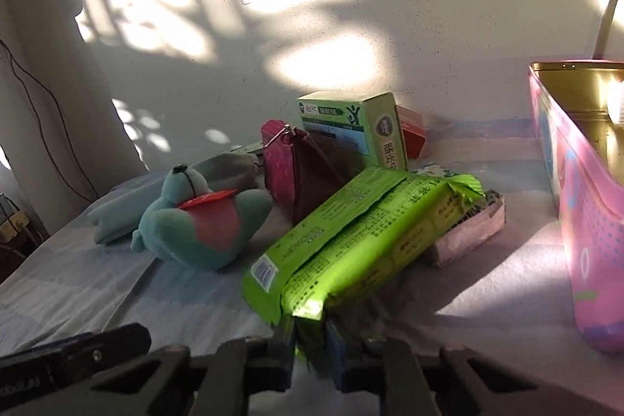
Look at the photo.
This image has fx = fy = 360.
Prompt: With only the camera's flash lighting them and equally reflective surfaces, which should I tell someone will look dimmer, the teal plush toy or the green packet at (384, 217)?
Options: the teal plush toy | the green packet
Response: the teal plush toy

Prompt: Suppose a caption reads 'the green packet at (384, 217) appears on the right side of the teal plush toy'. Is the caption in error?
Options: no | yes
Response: no

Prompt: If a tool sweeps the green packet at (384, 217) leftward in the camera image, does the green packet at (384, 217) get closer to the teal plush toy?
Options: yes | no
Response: yes

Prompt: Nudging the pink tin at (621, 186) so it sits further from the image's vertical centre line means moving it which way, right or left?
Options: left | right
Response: right

